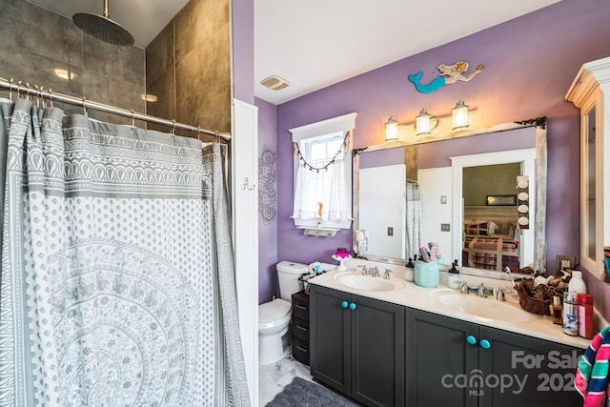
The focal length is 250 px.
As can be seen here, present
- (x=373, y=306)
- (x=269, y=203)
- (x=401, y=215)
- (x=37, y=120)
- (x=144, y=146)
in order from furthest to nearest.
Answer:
(x=269, y=203)
(x=401, y=215)
(x=373, y=306)
(x=144, y=146)
(x=37, y=120)

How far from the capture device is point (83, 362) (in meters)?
0.81

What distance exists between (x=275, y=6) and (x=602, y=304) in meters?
2.33

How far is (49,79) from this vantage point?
1565 millimetres

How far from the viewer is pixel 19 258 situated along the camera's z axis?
2.32 ft

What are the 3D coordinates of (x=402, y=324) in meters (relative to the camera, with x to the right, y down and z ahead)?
(0.61, 0.75, 1.54)

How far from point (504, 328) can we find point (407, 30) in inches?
76.0

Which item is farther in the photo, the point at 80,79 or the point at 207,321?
the point at 80,79

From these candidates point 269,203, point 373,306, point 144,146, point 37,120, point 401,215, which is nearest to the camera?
point 37,120

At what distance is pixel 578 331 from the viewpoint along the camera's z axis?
1.14 meters

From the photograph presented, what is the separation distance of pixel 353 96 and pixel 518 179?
58.3 inches

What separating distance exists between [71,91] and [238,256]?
5.38ft

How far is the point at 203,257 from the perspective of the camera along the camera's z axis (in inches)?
44.8

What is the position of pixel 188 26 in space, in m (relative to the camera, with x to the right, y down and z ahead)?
(-0.73, -1.11, 1.55)

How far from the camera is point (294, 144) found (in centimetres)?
279

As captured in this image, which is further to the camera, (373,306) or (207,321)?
(373,306)

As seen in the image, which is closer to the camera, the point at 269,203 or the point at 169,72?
the point at 169,72

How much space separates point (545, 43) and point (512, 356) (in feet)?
6.05

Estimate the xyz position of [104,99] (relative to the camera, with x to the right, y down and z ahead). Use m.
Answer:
(-1.45, -0.75, 1.79)

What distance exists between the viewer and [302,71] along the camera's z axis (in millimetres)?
2256

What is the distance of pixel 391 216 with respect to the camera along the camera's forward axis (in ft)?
7.12

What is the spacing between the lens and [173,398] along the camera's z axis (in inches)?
39.9

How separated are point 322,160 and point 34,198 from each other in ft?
7.16
